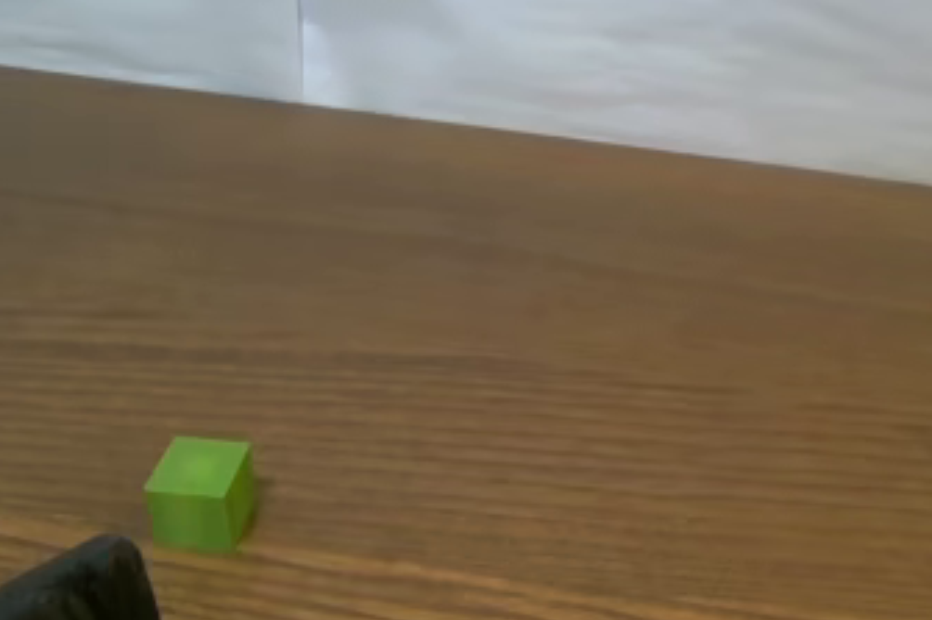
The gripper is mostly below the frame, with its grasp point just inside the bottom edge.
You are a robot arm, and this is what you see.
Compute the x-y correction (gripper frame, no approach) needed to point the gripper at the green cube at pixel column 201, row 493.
Left by 13.2 cm, down by 12.0 cm.
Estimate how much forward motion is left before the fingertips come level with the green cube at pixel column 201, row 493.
~15.9 cm.
